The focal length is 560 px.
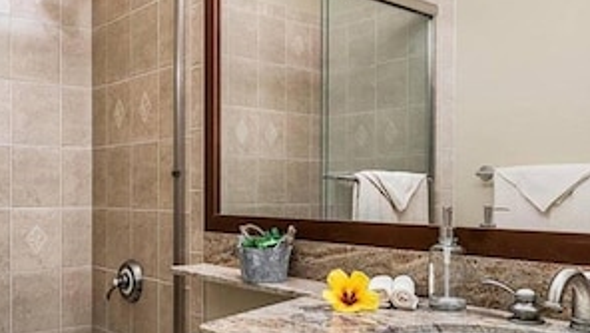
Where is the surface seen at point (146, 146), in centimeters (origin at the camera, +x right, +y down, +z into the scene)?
(-54, -7, 197)

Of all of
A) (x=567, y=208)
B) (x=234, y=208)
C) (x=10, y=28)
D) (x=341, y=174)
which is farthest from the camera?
(x=10, y=28)

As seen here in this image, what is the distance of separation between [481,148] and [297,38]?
24.8 inches

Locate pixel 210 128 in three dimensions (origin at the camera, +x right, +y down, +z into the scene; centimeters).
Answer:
(-27, -12, 175)

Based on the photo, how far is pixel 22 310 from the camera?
6.66 ft

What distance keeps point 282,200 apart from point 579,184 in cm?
76

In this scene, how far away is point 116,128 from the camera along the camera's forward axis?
213 cm

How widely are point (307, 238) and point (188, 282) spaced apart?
58cm

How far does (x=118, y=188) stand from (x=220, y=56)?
721 millimetres

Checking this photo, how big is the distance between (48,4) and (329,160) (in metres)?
1.40

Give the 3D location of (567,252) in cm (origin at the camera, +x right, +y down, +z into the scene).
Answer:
(47, 15, 103)

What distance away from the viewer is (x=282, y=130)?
160cm

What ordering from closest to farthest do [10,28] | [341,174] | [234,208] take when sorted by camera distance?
[341,174]
[234,208]
[10,28]

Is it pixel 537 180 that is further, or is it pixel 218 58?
pixel 218 58

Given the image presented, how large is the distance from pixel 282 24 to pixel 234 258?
2.27 ft

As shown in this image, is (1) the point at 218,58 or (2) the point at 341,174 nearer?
(2) the point at 341,174

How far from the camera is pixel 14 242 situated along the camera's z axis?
202 centimetres

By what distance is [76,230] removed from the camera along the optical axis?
2.19 metres

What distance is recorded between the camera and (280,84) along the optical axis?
1.61 meters

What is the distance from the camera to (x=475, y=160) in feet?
3.83

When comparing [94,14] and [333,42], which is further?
[94,14]

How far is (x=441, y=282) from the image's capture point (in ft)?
3.77

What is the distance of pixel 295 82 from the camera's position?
157 cm
